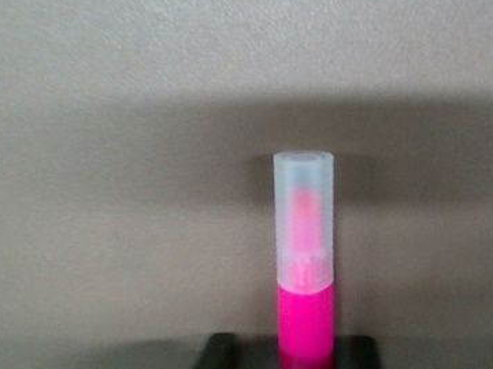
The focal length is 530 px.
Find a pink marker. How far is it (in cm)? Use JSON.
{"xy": [303, 174], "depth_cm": 13.3}
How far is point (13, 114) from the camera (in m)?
0.137
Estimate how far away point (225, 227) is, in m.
0.143
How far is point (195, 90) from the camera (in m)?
0.135
